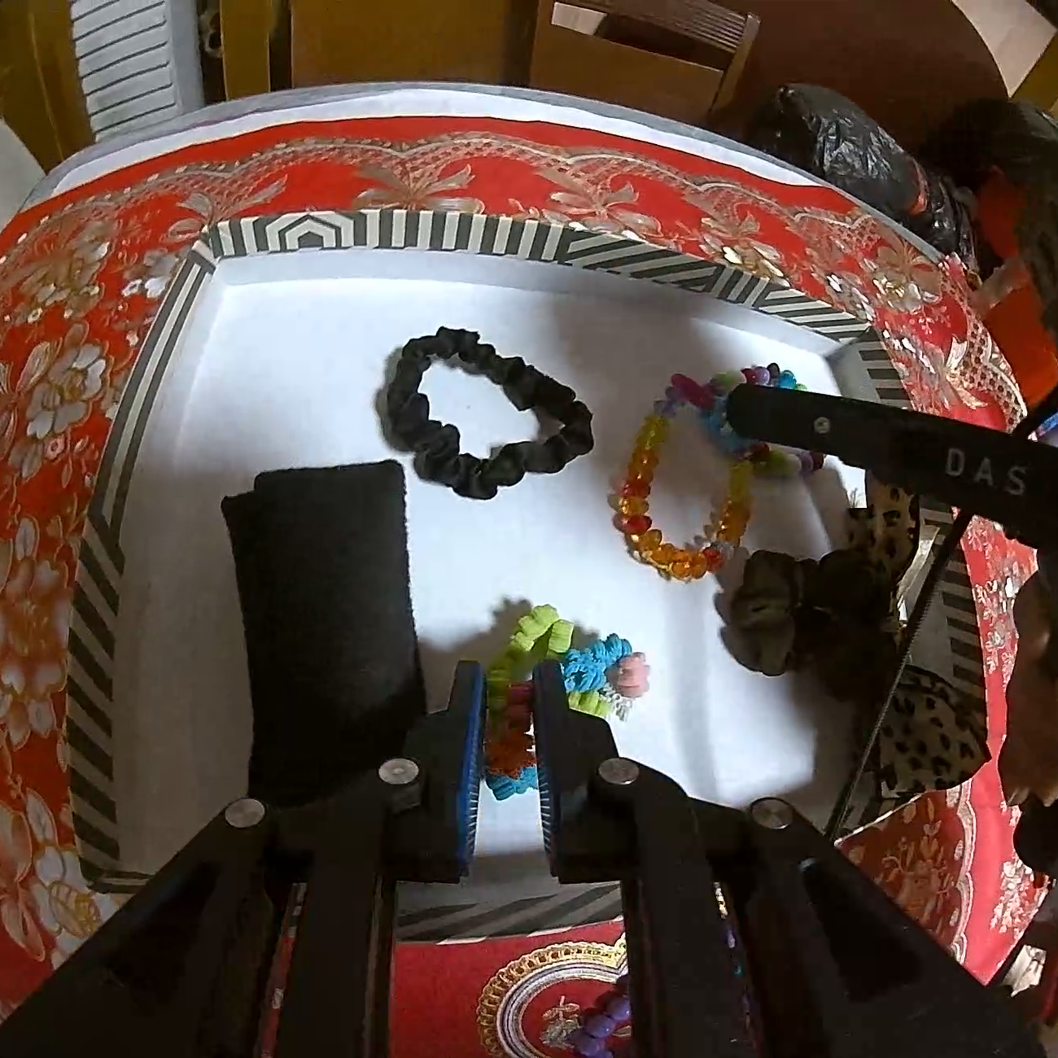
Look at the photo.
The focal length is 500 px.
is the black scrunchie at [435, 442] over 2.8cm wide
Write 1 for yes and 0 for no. 1
